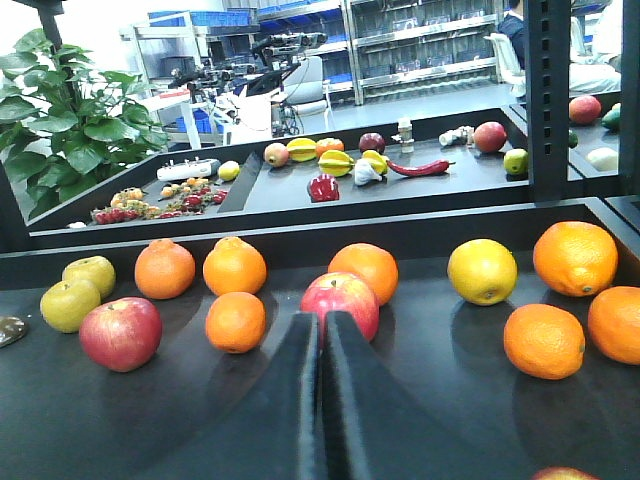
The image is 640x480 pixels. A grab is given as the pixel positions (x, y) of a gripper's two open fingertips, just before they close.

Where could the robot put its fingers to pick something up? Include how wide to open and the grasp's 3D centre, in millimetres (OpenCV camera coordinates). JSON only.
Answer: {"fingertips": [[201, 335], [270, 311]], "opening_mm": 90, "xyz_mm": [-104, 123, 622]}

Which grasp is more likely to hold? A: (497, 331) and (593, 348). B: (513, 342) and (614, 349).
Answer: A

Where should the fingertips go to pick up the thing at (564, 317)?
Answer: [[498, 344], [589, 340]]

